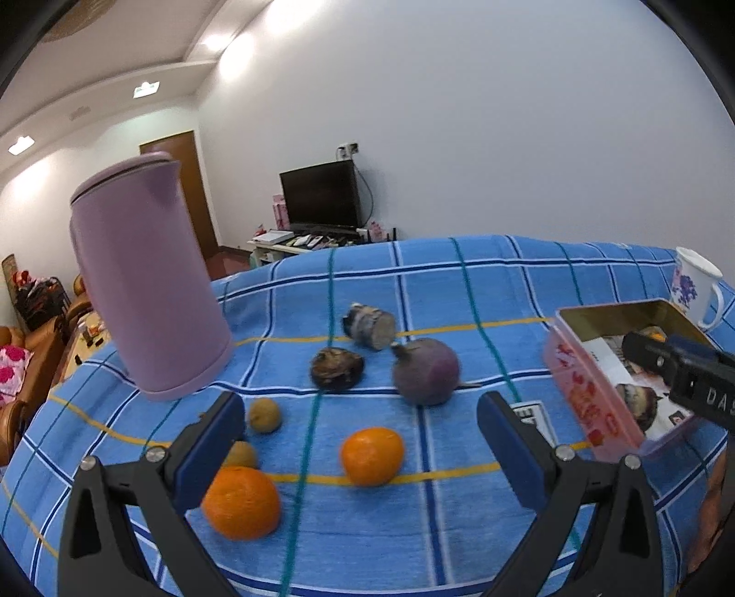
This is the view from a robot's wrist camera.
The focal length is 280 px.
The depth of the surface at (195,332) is 0.240m.
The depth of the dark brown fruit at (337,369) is 0.219m.
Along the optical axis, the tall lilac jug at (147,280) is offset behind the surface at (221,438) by 0.107m.
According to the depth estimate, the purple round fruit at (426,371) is 0.184m from the camera.
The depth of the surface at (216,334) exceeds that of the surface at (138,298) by 0.078m.
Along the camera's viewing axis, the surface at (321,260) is 0.346m out.
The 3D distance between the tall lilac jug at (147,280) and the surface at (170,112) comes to 4.657m.
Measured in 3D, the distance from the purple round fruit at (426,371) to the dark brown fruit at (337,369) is 0.071m.
